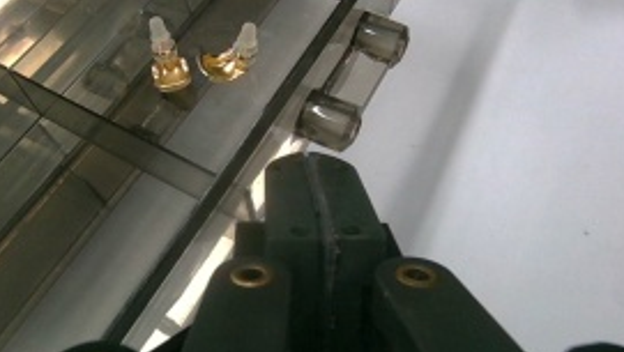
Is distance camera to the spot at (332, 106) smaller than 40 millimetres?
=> No.
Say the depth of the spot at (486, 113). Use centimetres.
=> About 20.2 centimetres.
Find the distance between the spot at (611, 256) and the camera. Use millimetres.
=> About 173 millimetres.
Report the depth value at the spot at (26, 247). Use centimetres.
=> About 15.9 centimetres.
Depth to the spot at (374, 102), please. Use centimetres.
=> About 20.7 centimetres.
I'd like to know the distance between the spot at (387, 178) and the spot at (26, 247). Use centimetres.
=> About 12.9 centimetres.
